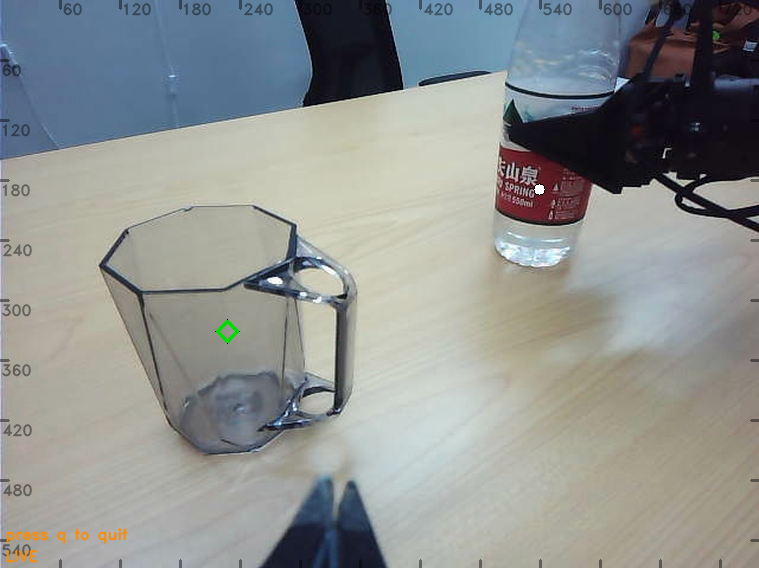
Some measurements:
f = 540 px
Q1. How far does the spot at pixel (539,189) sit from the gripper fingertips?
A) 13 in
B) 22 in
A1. A

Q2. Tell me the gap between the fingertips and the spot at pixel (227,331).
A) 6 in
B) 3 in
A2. A

